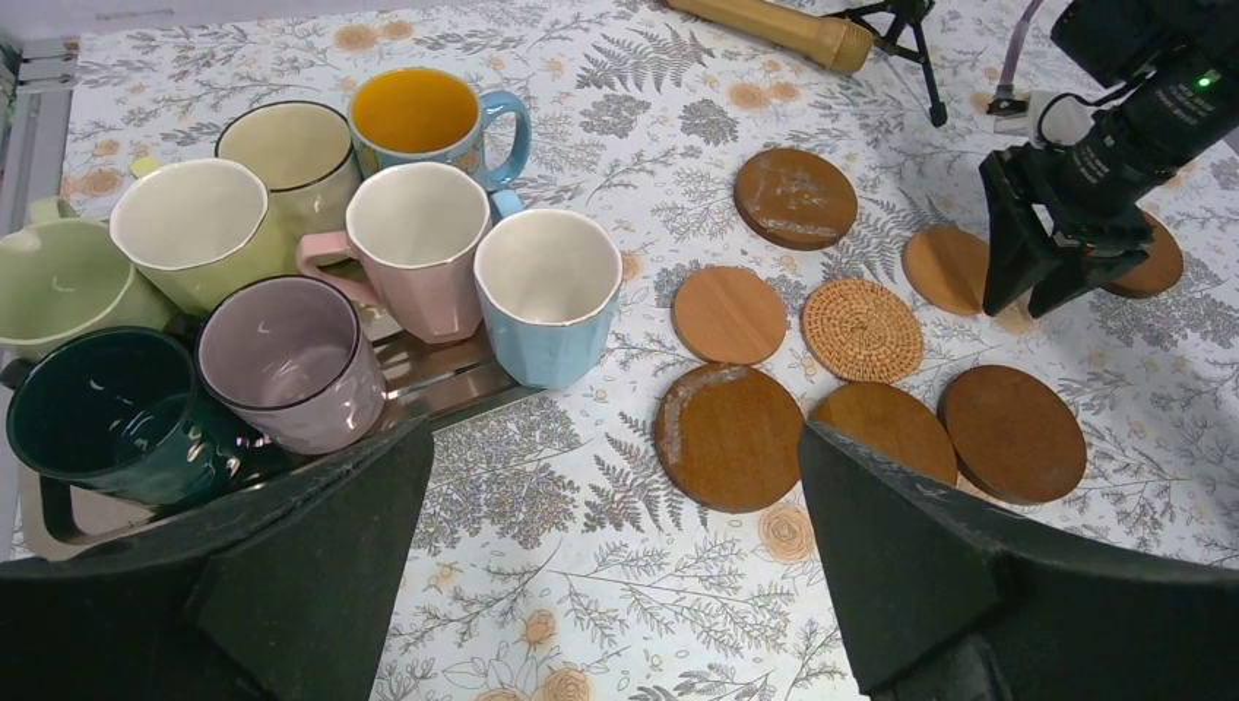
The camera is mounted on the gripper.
(1) What's the distance to the tan coaster located at [858, 322] from the camera position?
Solution: Somewhere near 20 in.
(2) Teleop here, how wide is the tan coaster located at [858, 322] so I can set the jaws?
Solution: About 4 in.
(3) What distance separates the shiny metal tray located at [449, 383] from the camera?
Solution: Around 17 in.
